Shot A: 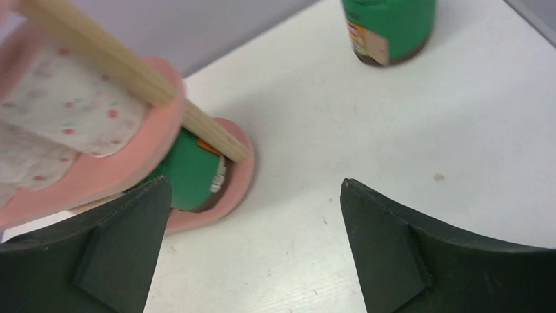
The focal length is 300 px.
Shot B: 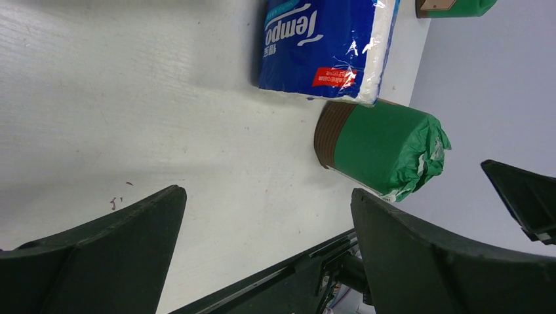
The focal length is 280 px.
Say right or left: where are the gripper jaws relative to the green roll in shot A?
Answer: Left.
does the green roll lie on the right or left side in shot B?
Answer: Right.
